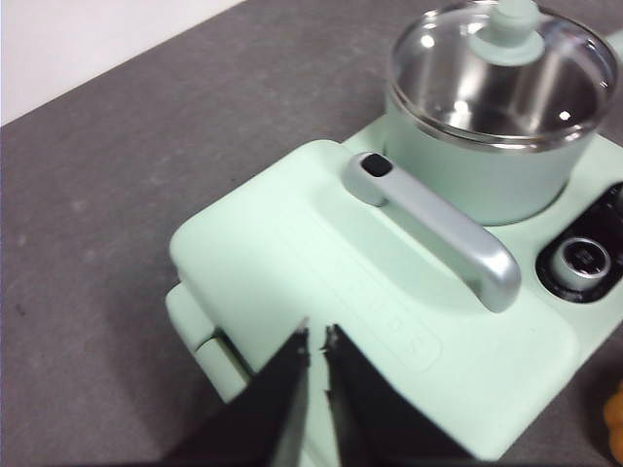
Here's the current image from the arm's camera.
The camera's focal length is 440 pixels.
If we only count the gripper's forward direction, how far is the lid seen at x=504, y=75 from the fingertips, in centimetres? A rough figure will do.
22 centimetres
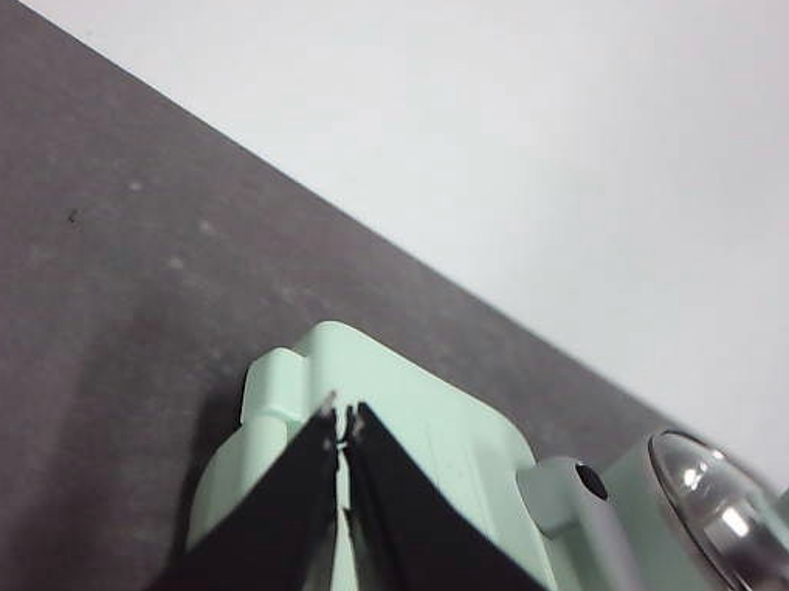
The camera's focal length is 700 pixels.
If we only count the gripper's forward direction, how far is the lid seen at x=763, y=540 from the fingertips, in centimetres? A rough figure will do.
19 centimetres
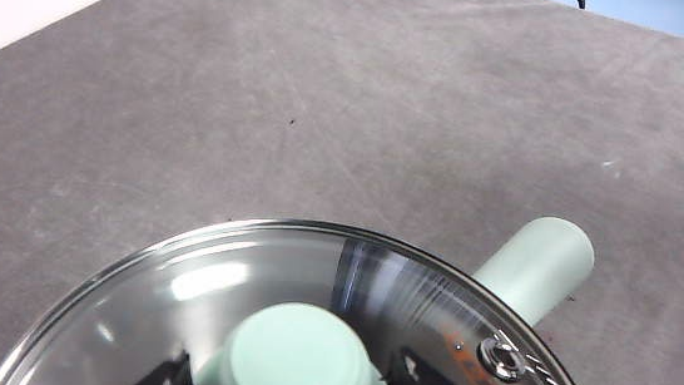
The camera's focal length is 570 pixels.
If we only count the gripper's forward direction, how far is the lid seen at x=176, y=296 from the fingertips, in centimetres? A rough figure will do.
5 centimetres
